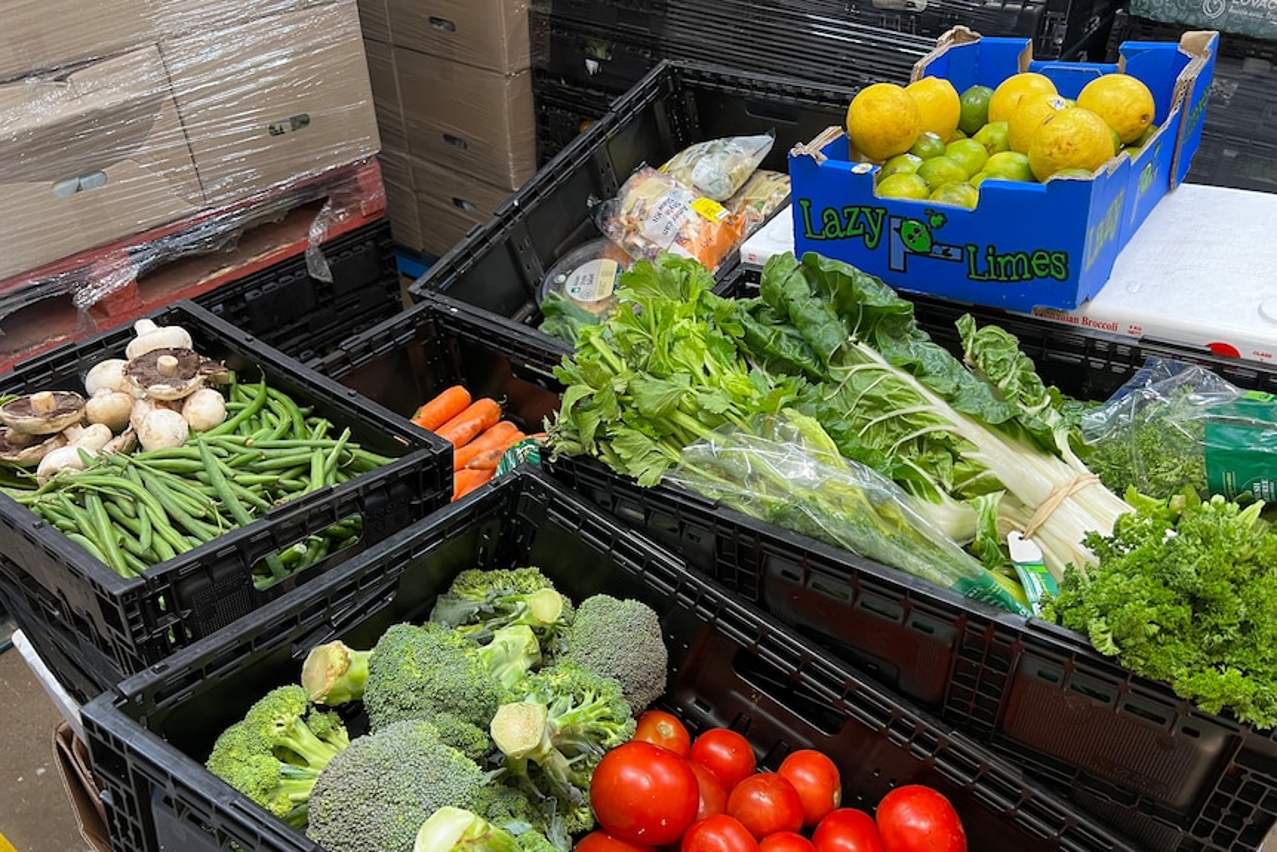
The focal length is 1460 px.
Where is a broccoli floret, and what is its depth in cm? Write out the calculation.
Pixel: (442, 673)
Edges: (365, 686), (539, 658)
Size in the image = √((539 − 365)² + (686 − 658)²) = 176 px
Actual size ≈ 12.8 cm
Depth = focal length × actual size ÷ size in the image = 1460 × 12.8 ÷ 176 = 106.2 cm
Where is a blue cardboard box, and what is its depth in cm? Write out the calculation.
Pixel: (1006, 212)
Edges: (799, 254), (1202, 120)
Size in the image = √((1202 − 799)² + (254 − 120)²) = 425 px
Actual size ≈ 37.6 cm
Depth = focal length × actual size ÷ size in the image = 1460 × 37.6 ÷ 425 = 129.2 cm
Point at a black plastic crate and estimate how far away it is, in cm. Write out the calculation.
Pixel: (605, 169)
Edges: (414, 298), (849, 89)
Size in the image = √((849 − 414)² + (298 − 89)²) = 483 px
Actual size ≈ 56.1 cm
Depth = focal length × actual size ÷ size in the image = 1460 × 56.1 ÷ 483 = 169.6 cm
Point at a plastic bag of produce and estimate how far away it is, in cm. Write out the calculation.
Pixel: (833, 503)
Edges: (699, 440), (1025, 600)
Size in the image = √((1025 − 699)² + (600 − 440)²) = 363 px
Actual size ≈ 27.6 cm
Depth = focal length × actual size ÷ size in the image = 1460 × 27.6 ÷ 363 = 111.0 cm
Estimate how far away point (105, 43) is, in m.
1.579
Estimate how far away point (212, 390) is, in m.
1.362
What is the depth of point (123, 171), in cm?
163.3
